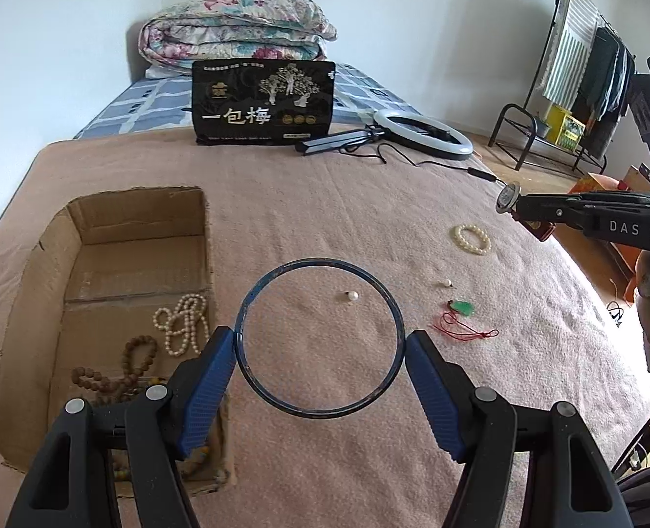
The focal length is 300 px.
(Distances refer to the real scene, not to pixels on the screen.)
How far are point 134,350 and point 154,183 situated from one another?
25.8 cm

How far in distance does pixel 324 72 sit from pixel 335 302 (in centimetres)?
37.4

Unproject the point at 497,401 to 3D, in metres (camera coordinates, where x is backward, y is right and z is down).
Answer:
(-0.068, 0.048, 0.039)

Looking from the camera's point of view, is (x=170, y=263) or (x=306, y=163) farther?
(x=306, y=163)

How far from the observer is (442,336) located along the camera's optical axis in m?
0.27

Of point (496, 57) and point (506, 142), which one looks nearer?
point (496, 57)

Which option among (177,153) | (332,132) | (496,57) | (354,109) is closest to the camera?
(177,153)

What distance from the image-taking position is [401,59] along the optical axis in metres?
1.45

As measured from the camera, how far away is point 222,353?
0.10 metres

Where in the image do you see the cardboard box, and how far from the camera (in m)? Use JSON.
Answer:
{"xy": [141, 221], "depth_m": 0.270}

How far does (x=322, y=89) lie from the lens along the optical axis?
43.9cm

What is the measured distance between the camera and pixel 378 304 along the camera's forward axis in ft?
0.94

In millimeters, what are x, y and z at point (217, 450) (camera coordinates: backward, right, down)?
(-168, -73, 128)

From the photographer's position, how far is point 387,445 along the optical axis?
19.5cm

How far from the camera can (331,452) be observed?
0.19m

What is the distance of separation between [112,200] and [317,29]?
1.01 m

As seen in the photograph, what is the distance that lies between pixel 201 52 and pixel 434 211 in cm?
98.2

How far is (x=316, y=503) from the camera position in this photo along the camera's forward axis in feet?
0.52
